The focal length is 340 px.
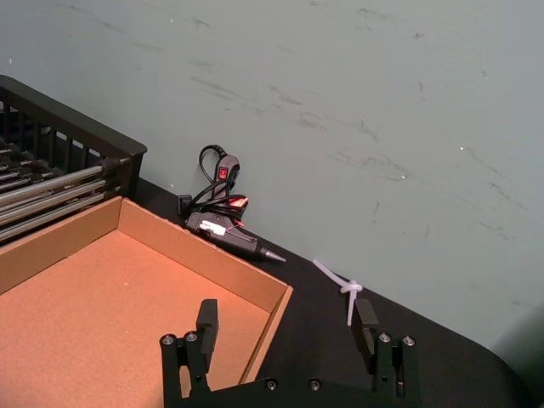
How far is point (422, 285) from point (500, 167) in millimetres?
158

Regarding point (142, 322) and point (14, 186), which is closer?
point (142, 322)

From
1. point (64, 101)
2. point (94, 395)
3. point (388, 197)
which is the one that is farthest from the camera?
point (64, 101)

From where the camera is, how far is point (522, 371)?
39.2 centimetres

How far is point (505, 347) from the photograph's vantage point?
0.40m

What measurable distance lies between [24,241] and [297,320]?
24.6 centimetres

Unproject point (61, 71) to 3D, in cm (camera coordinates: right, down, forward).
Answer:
(-29.3, -18.9, 45.7)

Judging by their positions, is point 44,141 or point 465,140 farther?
point 44,141

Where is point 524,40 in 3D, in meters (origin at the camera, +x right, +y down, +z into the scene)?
(0.217, -0.147, 0.289)

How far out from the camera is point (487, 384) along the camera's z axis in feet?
1.16

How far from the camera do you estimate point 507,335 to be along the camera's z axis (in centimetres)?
39.0

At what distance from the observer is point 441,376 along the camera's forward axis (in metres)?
0.34

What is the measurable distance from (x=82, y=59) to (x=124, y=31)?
80 mm

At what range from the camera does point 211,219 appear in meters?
0.39

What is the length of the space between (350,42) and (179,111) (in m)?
0.22

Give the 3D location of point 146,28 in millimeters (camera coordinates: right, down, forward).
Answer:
(-152, -216, 396)

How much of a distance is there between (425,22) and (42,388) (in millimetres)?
415

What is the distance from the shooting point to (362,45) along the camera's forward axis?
0.33 meters

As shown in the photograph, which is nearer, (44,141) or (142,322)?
(142,322)

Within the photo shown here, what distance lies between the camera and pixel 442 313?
40.6 centimetres

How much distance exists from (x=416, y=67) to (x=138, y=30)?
0.32 meters

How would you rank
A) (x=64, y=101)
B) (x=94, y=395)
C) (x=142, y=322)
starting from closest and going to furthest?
1. (x=94, y=395)
2. (x=142, y=322)
3. (x=64, y=101)

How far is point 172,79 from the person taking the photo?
408 mm
